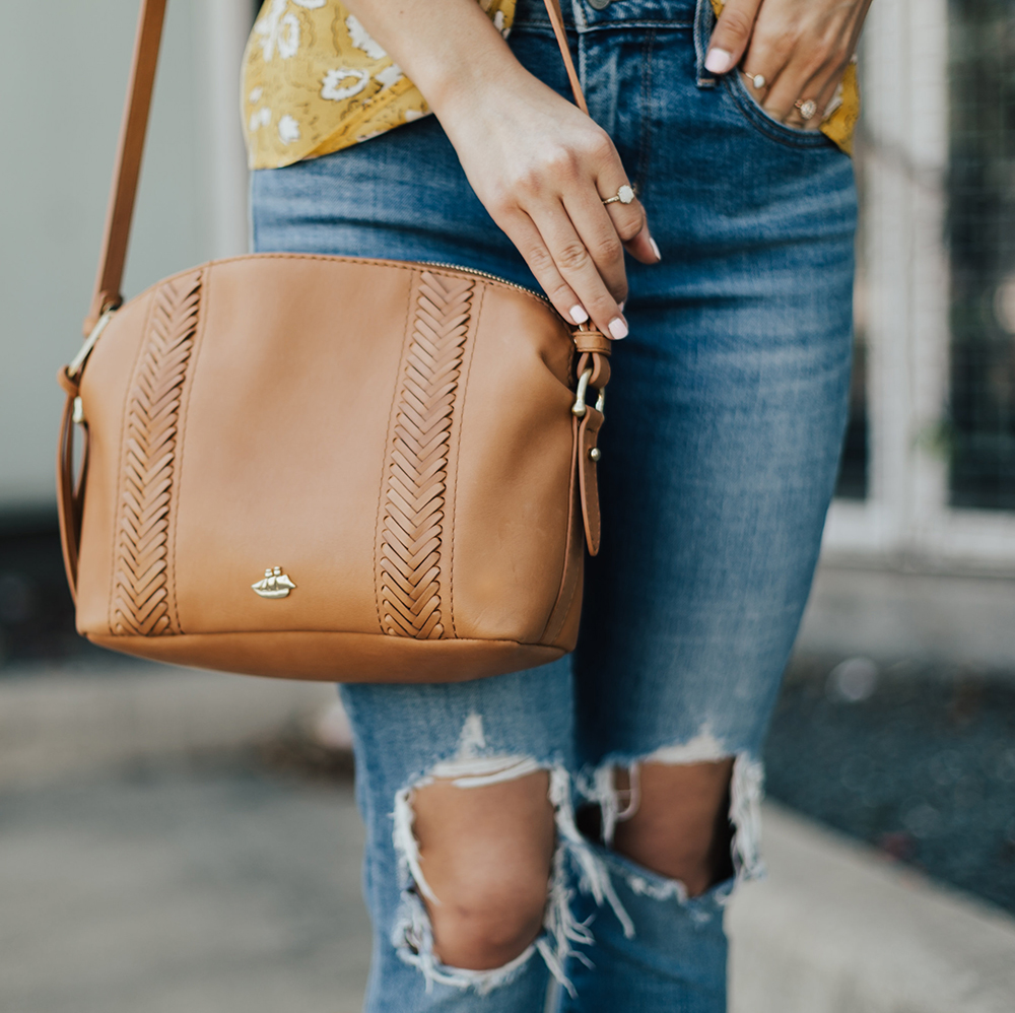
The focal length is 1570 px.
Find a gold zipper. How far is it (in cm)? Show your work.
Location: (484, 276)
Edge pixels: (417, 260), (551, 304)
Apparent size = sqrt((551 - 417)**2 + (304 - 260)**2) = 141 px
Real size ~ 7.0 cm
Depth = focal length * real size / apparent size = 1570 * 7.0 / 141 = 77.9 cm
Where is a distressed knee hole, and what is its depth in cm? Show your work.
Location: (485, 868)
Edge pixels: (479, 720), (483, 992)
Apparent size = sqrt((483 - 479)**2 + (992 - 720)**2) = 272 px
Real size ~ 14.2 cm
Depth = focal length * real size / apparent size = 1570 * 14.2 / 272 = 82.0 cm
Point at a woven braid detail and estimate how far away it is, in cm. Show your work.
Location: (422, 461)
Edge pixels: (404, 634), (441, 278)
Apparent size = sqrt((441 - 404)**2 + (634 - 278)**2) = 358 px
Real size ~ 17.2 cm
Depth = focal length * real size / apparent size = 1570 * 17.2 / 358 = 75.4 cm
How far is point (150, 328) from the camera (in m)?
0.808
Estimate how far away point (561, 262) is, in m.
0.748
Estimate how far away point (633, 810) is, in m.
0.916
